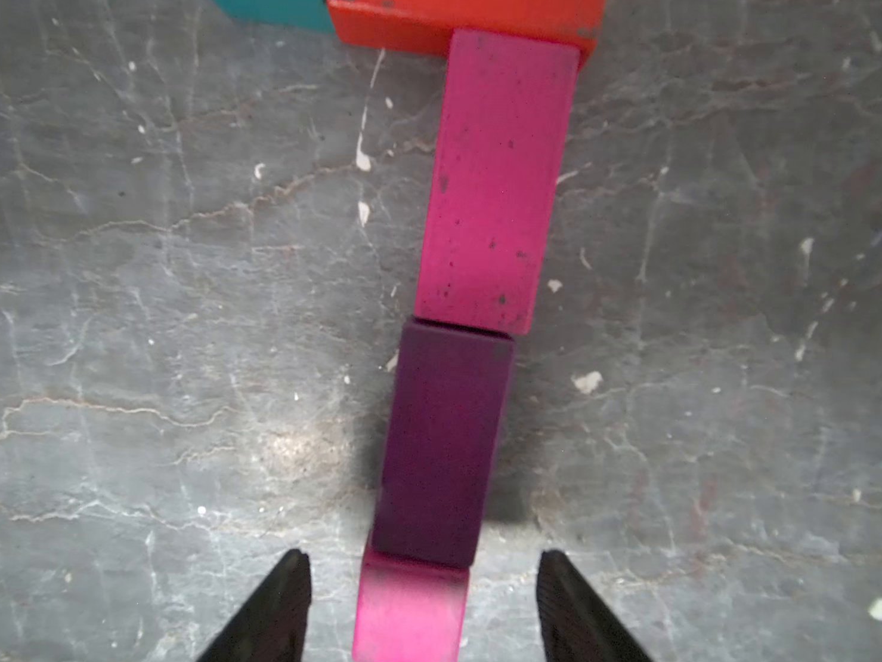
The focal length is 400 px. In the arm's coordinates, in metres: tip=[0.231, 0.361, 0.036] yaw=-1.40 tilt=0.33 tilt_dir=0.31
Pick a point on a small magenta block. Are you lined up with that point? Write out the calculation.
Small magenta block: pixel (412, 618)
Where the gripper would land: (434, 538)
Offset right in the image ≈ -0.006 m
Offset up in the image ≈ -0.021 m
Image right, in the arm's axes = (cos(yaw), sin(yaw)) = (cos(-1.40), sin(-1.40)) = (0.170, -0.985)
Image up, in the arm's axes = (-sin(yaw), cos(yaw)) = (0.985, 0.170)
Move = offset right × image right + offset up × image up = -0.006 × (0.170, -0.985) + (-0.021) × (0.985, 0.170) = (-0.022, 0.002) m
Target = tip + move = (0.231, 0.361) + (-0.022, 0.002) = (0.209, 0.363) m
Length of the move = √((-0.022)² + 0.002²) = 0.022 m
Lined up (within 0.02 m)? 0.022 ≥ 0.02, so no
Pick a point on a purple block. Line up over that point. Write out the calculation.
Purple block: pixel (445, 451)
Where the gripper would land: (434, 538)
Offset right in the image ≈ 0.002 m
Offset up in the image ≈ 0.022 m
Image right, in the arm's axes = (cos(yaw), sin(yaw)) = (cos(-1.40), sin(-1.40)) = (0.170, -0.985)
Image up, in the arm's axes = (-sin(yaw), cos(yaw)) = (0.985, 0.170)
Move = offset right × image right + offset up × image up = 0.002 × (0.170, -0.985) + 0.022 × (0.985, 0.170) = (0.022, 0.002) m
Target = tip + move = (0.231, 0.361) + (0.022, 0.002) = (0.253, 0.363) m
Length of the move = √(0.022² + 0.002²) = 0.022 m
Lined up before the move (within 0.02 m)? 0.022 ≥ 0.02, so no
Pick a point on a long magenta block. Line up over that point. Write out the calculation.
Long magenta block: pixel (497, 178)
Where the gripper would land: (434, 538)
Offset right in the image ≈ 0.013 m
Offset up in the image ≈ 0.084 m
Image right, in the arm's axes = (cos(yaw), sin(yaw)) = (cos(-1.40), sin(-1.40)) = (0.170, -0.985)
Image up, in the arm's axes = (-sin(yaw), cos(yaw)) = (0.985, 0.170)
Move = offset right × image right + offset up × image up = 0.013 × (0.170, -0.985) + 0.084 × (0.985, 0.170) = (0.085, 0.001) m
Target = tip + move = (0.231, 0.361) + (0.085, 0.001) = (0.316, 0.362) m
Length of the move = √(0.085² + 0.001²) = 0.085 m
Lined up before the move (within 0.02 m)? 0.085 ≥ 0.02, so no
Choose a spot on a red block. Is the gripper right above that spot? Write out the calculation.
Red block: pixel (466, 11)
Where the gripper would land: (434, 538)
Offset right in the image ≈ 0.006 m
Offset up in the image ≈ 0.116 m
Image right, in the arm's axes = (cos(yaw), sin(yaw)) = (cos(-1.40), sin(-1.40)) = (0.170, -0.985)
Image up, in the arm's axes = (-sin(yaw), cos(yaw)) = (0.985, 0.170)
Move = offset right × image right + offset up × image up = 0.006 × (0.170, -0.985) + 0.116 × (0.985, 0.170) = (0.115, 0.014) m
Target = tip + move = (0.231, 0.361) + (0.115, 0.014) = (0.346, 0.375) m
Length of the move = √(0.115² + 0.014²) = 0.116 m
Lined up (within 0.02 m)? 0.116 ≥ 0.02, so no
